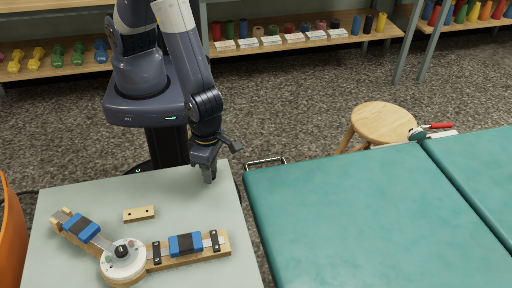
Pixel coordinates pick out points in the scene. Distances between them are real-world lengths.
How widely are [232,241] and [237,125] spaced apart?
1.550 m

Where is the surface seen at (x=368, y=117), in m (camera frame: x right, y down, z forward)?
(0.506, -0.119, 1.744)

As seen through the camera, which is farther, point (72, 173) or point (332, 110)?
point (332, 110)

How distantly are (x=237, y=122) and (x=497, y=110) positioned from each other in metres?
1.705

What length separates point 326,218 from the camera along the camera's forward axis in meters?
1.006

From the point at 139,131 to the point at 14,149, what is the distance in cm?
68.9

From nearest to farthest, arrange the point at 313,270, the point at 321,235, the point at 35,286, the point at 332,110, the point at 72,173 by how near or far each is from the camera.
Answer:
the point at 35,286 < the point at 313,270 < the point at 321,235 < the point at 72,173 < the point at 332,110

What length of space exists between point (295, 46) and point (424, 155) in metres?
1.414

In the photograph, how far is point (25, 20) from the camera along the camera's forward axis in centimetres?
237.5

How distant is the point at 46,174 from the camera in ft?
6.749

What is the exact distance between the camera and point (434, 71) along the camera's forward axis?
9.456 feet

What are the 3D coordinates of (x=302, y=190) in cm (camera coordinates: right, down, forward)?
(12.9, 12.9, 107.5)

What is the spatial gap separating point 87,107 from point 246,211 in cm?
131.8

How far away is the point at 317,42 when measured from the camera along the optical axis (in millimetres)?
2453

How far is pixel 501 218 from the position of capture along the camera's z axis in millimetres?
1016

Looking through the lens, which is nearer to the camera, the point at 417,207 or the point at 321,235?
the point at 321,235

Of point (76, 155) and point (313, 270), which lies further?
point (76, 155)

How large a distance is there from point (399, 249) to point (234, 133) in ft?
4.919

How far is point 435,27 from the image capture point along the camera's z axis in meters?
2.506

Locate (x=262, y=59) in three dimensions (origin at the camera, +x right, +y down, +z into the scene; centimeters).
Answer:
(5.0, -64.7, 296.7)

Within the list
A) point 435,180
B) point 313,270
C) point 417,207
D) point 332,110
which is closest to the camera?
point 313,270

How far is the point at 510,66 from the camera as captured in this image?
295.4cm

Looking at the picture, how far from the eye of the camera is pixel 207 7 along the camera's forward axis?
8.547 feet
